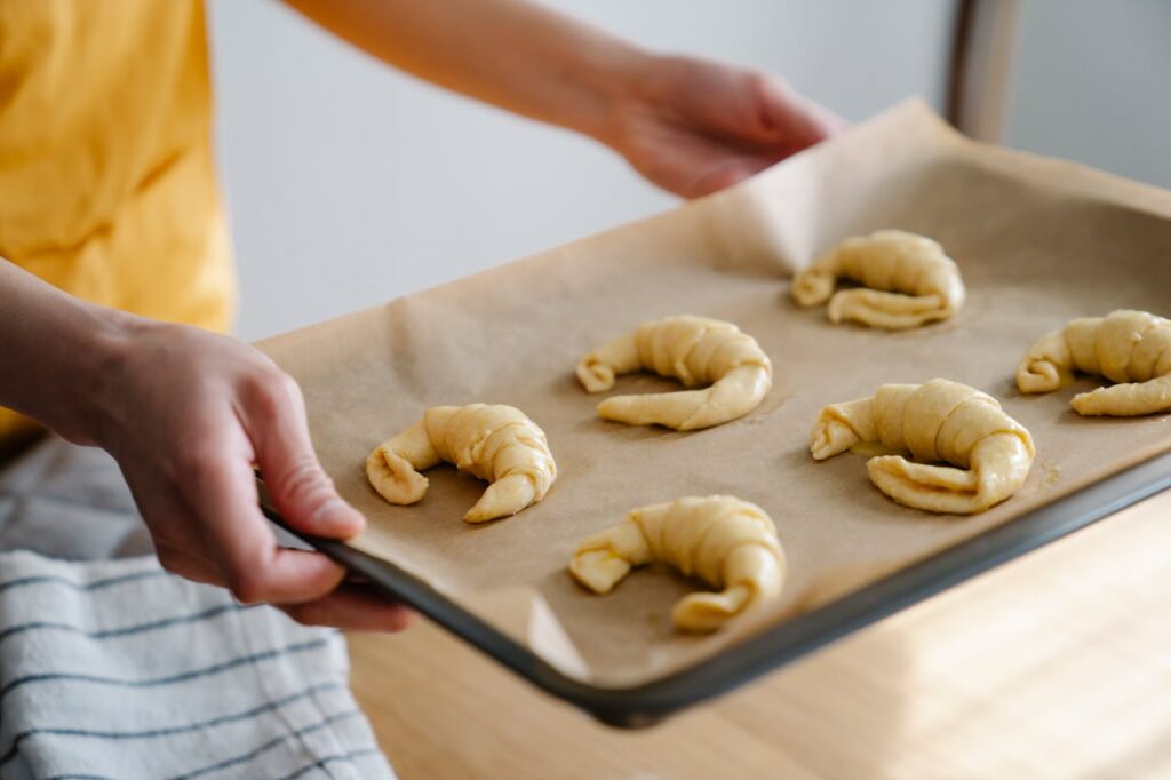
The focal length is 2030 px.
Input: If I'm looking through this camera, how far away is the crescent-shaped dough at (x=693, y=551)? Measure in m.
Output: 0.701 m
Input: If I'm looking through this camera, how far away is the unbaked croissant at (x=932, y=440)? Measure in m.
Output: 0.778 m
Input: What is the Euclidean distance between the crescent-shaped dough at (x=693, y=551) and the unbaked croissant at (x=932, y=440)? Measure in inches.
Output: 5.0 in
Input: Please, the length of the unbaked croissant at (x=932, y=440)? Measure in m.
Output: 0.083 m
